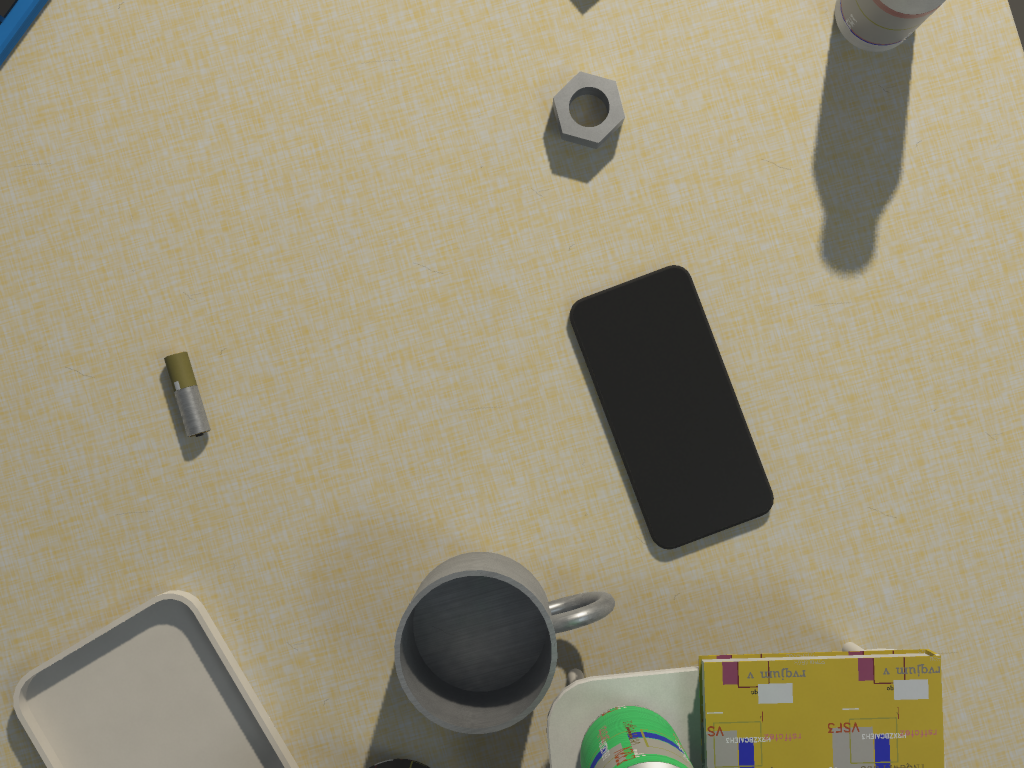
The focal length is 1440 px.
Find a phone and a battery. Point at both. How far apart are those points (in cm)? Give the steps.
Phone: at (671, 407), depth: about 86.5 cm
Battery: at (187, 394), depth: about 86.0 cm
Offset in the image plane: about 29.0 cm
Depth offset = 86.5 - 86.0 = 0.5 cm
Straight-line distance = sqrt(offset in the image plane^2 + depth offset^2) = sqrt(29.0^2 + 0.5^2) = 29.0 cm
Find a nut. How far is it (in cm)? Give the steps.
Location: (598, 90)
Opposite edges: (553, 100), (623, 119)
Size in pixels = sqrt((623 - 553)^2 + (119 - 100)^2) = 73 px
Physical size: about 4.3 cm
Depth = focal length * physical size / size in pixels = 1440 * 4.3 / 73 = 84.8 cm
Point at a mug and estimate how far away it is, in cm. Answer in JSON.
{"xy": [484, 641], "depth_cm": 86.6}
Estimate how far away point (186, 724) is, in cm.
86.6
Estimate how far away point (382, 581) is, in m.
0.871
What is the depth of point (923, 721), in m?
0.739
